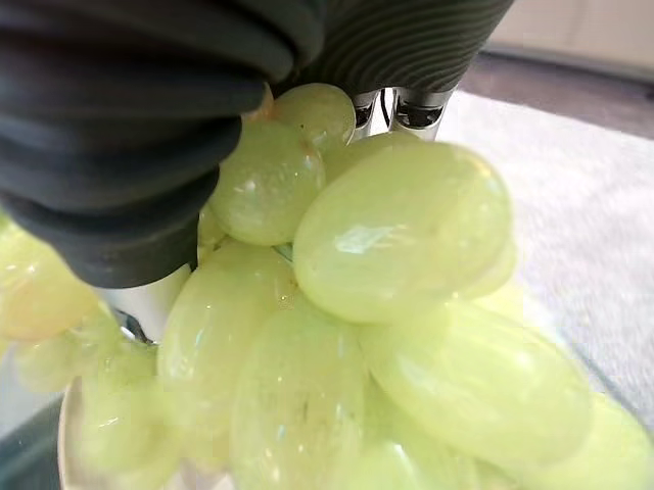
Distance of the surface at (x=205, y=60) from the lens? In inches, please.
roughly 2.1 in
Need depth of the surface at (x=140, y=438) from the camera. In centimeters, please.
roughly 8.9 cm
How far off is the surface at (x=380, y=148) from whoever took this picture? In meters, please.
roughly 0.107 m
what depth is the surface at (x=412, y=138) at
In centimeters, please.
roughly 9.4 cm
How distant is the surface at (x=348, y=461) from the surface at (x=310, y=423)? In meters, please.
roughly 0.015 m
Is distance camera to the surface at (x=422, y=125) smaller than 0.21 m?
yes
